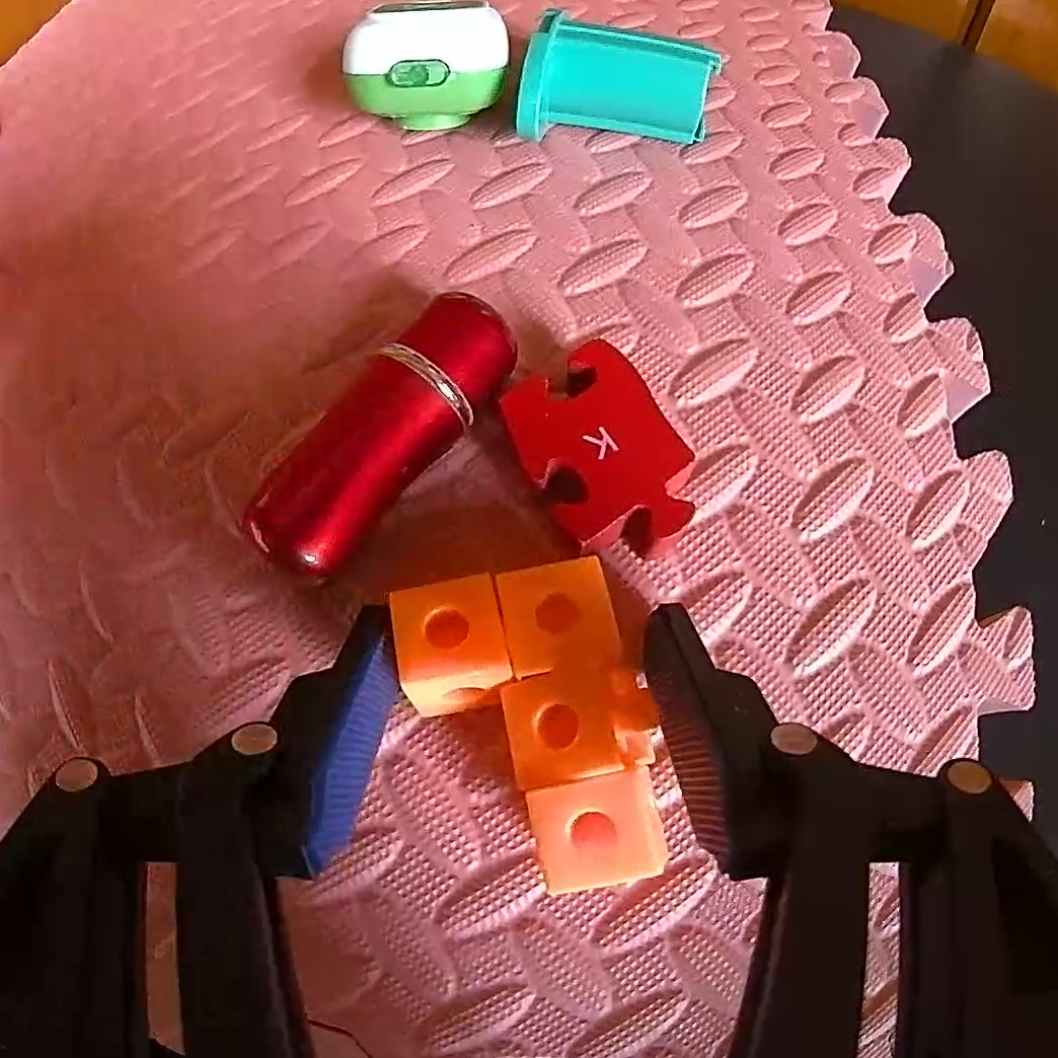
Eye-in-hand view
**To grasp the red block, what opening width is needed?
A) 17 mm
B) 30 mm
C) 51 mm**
B)

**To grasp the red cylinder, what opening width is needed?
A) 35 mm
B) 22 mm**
B)

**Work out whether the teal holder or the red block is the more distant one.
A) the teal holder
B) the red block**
A)

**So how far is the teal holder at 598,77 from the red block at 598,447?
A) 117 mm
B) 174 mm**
A)

